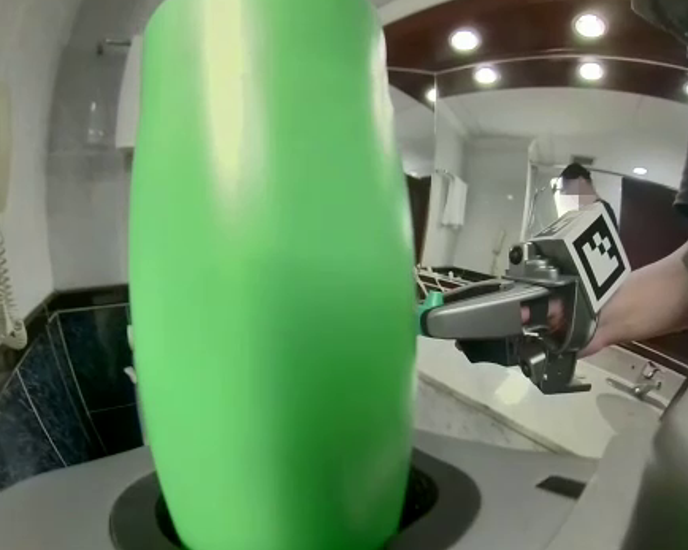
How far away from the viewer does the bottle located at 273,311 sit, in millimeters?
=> Looks like 41 mm.
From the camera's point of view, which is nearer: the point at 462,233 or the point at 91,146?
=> The point at 91,146 is nearer the lens.
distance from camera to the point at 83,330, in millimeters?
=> Around 448 mm.
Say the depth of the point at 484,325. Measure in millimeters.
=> It's 166 mm away.
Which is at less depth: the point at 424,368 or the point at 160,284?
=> The point at 160,284.
